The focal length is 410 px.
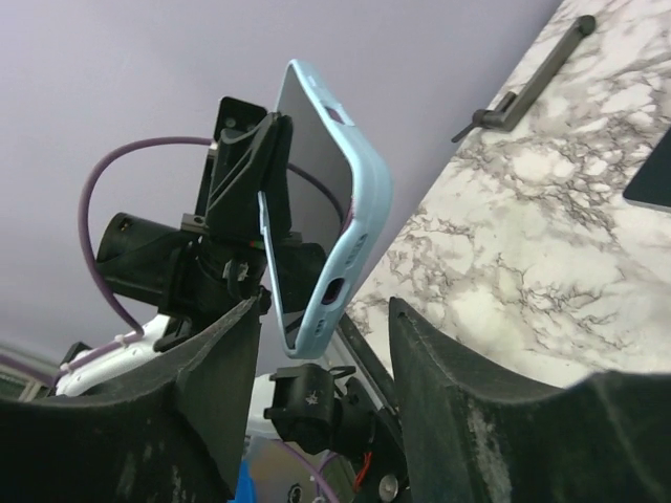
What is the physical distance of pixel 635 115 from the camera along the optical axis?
0.462 m

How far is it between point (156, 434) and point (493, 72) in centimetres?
84.2

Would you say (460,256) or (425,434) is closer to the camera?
(425,434)

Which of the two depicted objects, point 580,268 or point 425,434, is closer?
point 425,434

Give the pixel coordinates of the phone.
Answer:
(314, 147)

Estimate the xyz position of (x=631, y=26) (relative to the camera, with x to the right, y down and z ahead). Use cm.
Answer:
(39.0, -30.3, 54.1)

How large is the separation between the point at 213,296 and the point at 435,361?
27.3 cm

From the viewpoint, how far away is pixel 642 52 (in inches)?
19.78

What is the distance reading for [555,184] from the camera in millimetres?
508

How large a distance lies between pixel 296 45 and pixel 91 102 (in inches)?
12.49

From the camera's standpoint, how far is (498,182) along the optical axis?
1.962 feet

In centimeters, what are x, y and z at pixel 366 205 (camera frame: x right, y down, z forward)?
(0.7, -1.3, 10.8)

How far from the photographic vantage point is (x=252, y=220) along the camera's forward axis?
0.250 meters

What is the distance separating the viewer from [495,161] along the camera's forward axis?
0.628 meters

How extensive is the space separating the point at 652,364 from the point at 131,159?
2.236ft

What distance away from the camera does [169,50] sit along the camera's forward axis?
0.599 meters

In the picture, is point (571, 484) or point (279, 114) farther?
point (279, 114)

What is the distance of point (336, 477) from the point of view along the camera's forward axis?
557 millimetres
